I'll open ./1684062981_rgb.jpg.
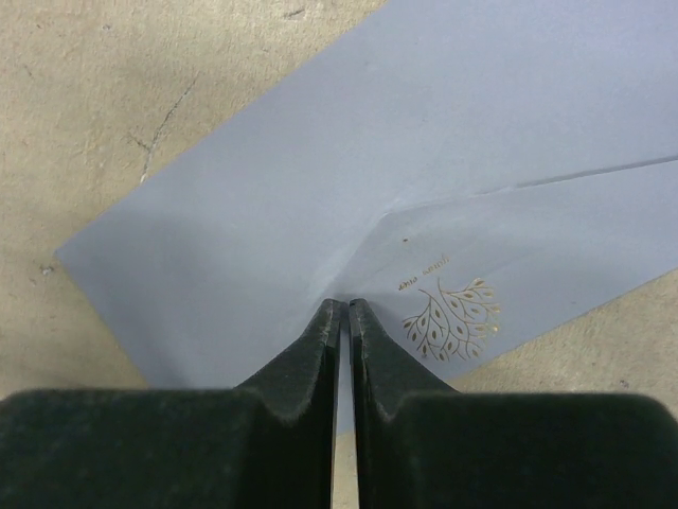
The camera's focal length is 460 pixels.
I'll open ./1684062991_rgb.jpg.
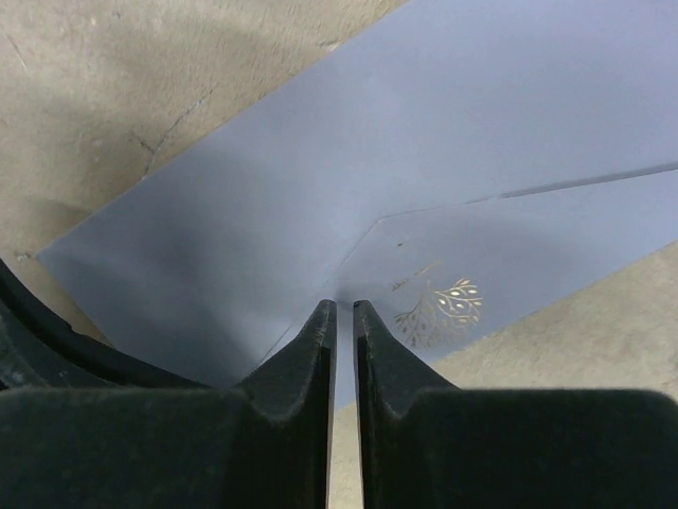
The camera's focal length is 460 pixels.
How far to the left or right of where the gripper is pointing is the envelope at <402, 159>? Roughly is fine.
19 mm right.
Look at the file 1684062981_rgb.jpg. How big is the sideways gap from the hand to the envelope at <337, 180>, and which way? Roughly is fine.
2 mm left.
